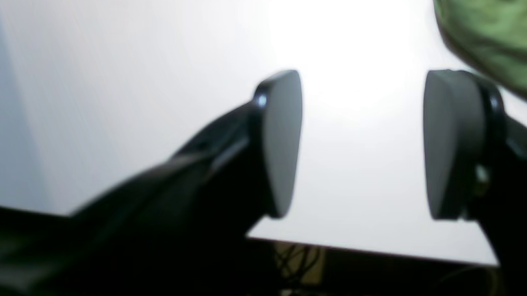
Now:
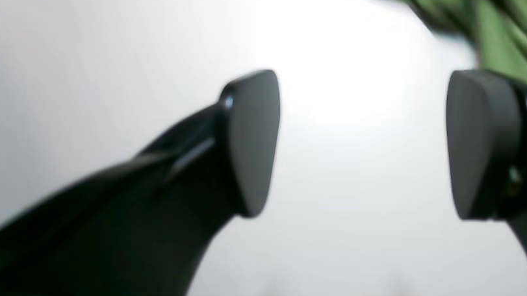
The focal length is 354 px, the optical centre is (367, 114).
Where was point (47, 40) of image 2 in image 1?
[83, 12]
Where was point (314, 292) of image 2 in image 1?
[339, 201]
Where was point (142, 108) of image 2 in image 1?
[172, 60]
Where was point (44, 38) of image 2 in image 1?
[81, 11]
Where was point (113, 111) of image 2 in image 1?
[146, 66]
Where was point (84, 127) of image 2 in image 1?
[122, 81]
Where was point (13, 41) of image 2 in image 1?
[54, 16]
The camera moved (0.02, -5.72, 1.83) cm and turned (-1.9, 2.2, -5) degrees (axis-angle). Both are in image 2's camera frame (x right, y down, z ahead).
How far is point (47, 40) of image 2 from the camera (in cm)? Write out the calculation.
Match in image 1: (83, 12)
Lens distortion: small
With the camera's turn undone = (83, 12) rotated by (1.9, -2.2, 5) degrees = (68, -31)
Parallax in y = -31 - 40 = -71 px
Pixels from centre = -31 - 114 = -145 px
Depth = (focal length * move down - pixels from centre * move ahead) / parallax = (354 * (-5.72) - (-145) * 1.83) / (-71) = (-2024.88 - (-265.35)) / (-71) = -1759.53 / (-71) = 24.8 cm
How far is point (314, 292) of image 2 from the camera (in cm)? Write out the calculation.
Match in image 1: (339, 201)
Lens distortion: small
With the camera's turn undone = (339, 201) rotated by (1.9, -2.2, 5) degrees = (319, 186)
Parallax in y = 186 - 292 = -106 px
Pixels from centre = 186 - 114 = 72 px
Depth = (focal length * move down - pixels from centre * move ahead) / parallax = (354 * (-5.72) - 72 * 1.83) / (-106) = (-2024.88 - 131.76) / (-106) = -2156.64 / (-106) = 20.3 cm
